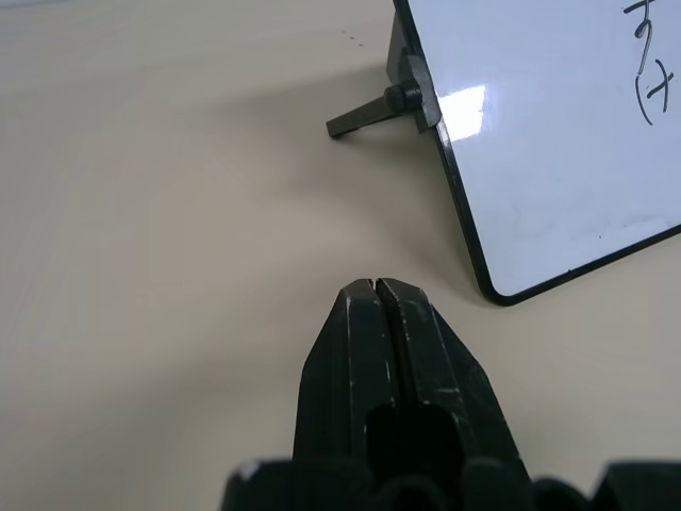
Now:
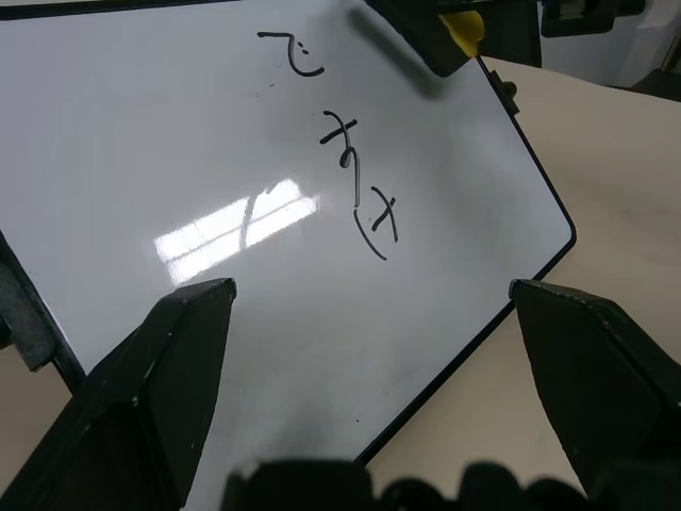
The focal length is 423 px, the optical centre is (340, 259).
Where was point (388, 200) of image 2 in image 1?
[667, 74]
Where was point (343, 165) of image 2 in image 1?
[637, 35]
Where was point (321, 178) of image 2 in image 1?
[616, 43]
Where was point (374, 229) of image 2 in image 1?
[648, 97]
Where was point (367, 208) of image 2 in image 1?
[648, 77]
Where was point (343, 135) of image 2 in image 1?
[644, 8]
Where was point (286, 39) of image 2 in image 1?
out of view
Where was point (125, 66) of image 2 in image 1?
out of view
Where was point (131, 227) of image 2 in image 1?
[486, 53]
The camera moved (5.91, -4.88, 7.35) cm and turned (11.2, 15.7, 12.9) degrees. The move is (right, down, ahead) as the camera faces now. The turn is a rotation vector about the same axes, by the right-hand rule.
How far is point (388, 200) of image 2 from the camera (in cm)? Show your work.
In image 1: (667, 74)
Lens distortion: small
Corrected for the turn = (667, 74) rotated by (-11.2, -15.7, -12.9) degrees = (468, 141)
Shift in x = 468 - 388 = 80 px
Pixels from centre = 468 - 340 = 128 px
Depth = (focal length * move right - pixels from centre * move ahead) / shift = (423 * 5.91 - 128 * 7.35) / 80 = (2499.93 - 940.8) / 80 = 1559.13 / 80 = 19.5 cm
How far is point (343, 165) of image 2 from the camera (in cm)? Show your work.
In image 1: (637, 35)
Lens distortion: small
Corrected for the turn = (637, 35) rotated by (-11.2, -15.7, -12.9) degrees = (437, 114)
Shift in x = 437 - 343 = 94 px
Pixels from centre = 437 - 340 = 97 px
Depth = (focal length * move right - pixels from centre * move ahead) / shift = (423 * 5.91 - 97 * 7.35) / 94 = (2499.93 - 712.95) / 94 = 1786.98 / 94 = 19.0 cm
